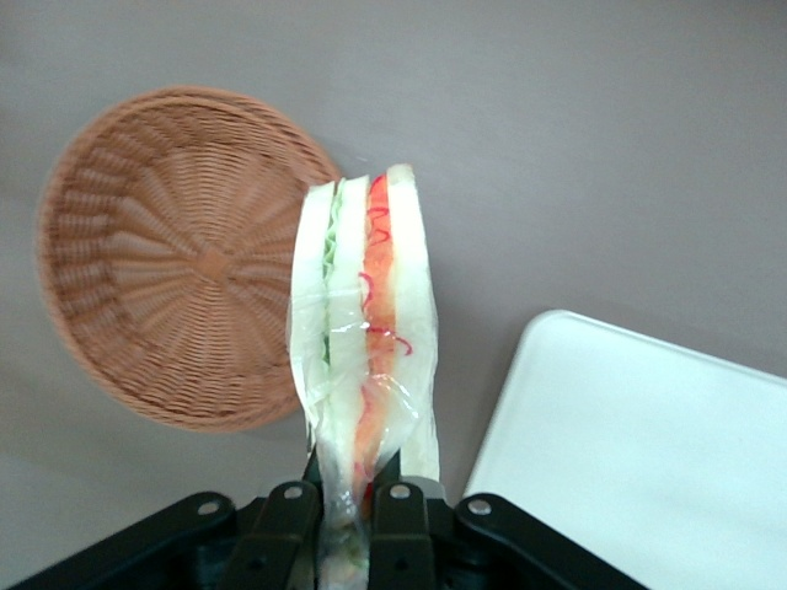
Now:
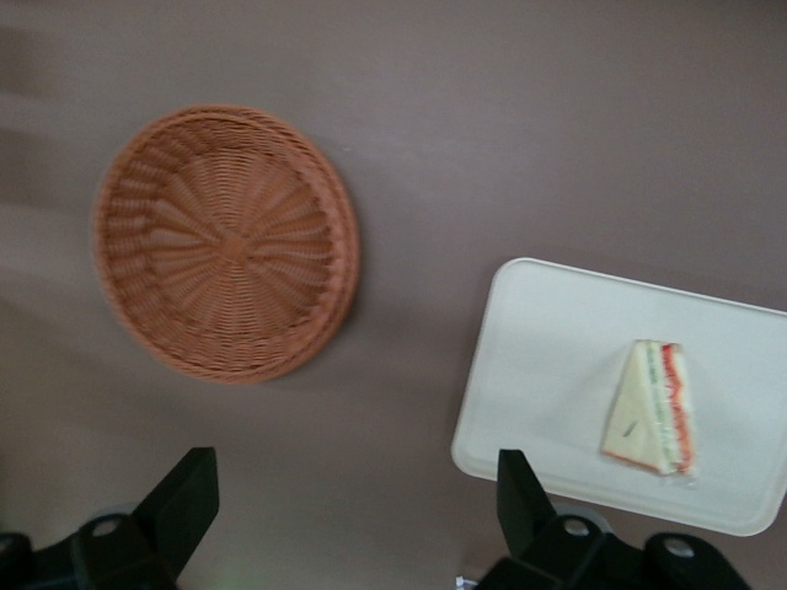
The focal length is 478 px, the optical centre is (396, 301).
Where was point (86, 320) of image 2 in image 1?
[26, 331]
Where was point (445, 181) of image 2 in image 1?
[478, 209]
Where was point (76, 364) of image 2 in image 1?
[9, 383]
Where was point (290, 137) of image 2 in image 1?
[295, 138]
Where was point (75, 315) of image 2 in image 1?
[13, 324]
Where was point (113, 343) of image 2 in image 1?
[57, 362]
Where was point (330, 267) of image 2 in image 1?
hidden
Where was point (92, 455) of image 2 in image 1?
[19, 493]
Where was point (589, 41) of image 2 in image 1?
[670, 58]
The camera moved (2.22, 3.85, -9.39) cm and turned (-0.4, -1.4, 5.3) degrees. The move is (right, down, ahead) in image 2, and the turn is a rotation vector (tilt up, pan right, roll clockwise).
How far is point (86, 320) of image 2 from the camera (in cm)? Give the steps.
In image 1: (26, 331)
Lens distortion: small
With the camera's turn undone = (26, 331) rotated by (0.4, 1.4, -5.3) degrees = (49, 360)
Disparity in y = 360 - 320 = 40 px
Pixels from centre = 360 - 301 = 59 px
Depth = (focal length * move down - pixels from centre * move ahead) / disparity = (478 * 3.85 - 59 * (-9.39)) / 40 = (1840.3 - (-554.01)) / 40 = 2394.31 / 40 = 59.9 cm
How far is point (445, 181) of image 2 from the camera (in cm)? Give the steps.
In image 1: (478, 209)
Lens distortion: small
With the camera's turn undone = (478, 209) rotated by (0.4, 1.4, -5.3) degrees = (481, 197)
Disparity in x = 481 - 445 = 36 px
Pixels from centre = 481 - 396 = 85 px
Depth = (focal length * move right - pixels from centre * move ahead) / disparity = (478 * 2.22 - 85 * (-9.39)) / 36 = (1061.16 - (-798.15)) / 36 = 1859.31 / 36 = 51.6 cm
